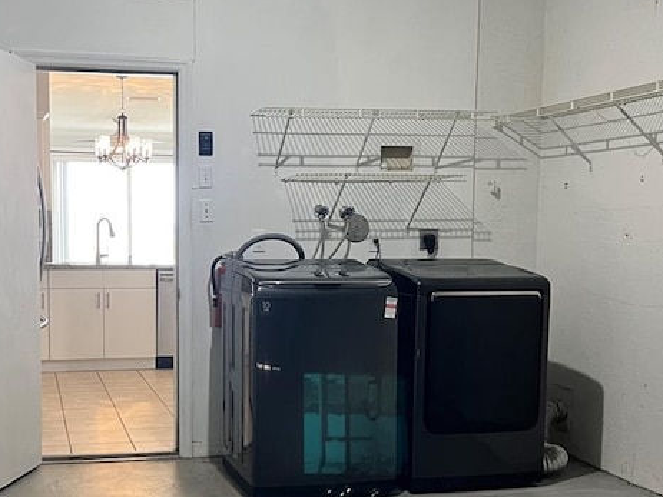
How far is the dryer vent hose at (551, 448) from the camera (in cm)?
395.9
